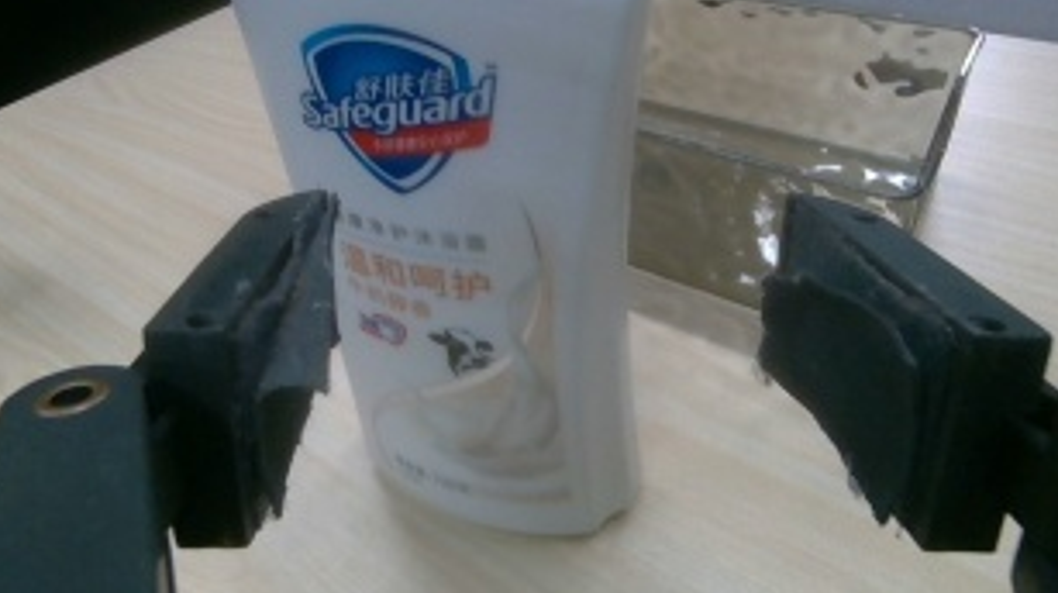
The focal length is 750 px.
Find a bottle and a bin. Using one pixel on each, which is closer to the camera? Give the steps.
Bottle: pixel (453, 153), depth ≈ 16.4 cm
Bin: pixel (808, 101), depth ≈ 41.4 cm
Comparison: 16.4 < 41.4
Answer: bottle
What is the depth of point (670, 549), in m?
0.242
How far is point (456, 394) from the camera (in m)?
0.212
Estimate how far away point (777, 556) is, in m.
0.237
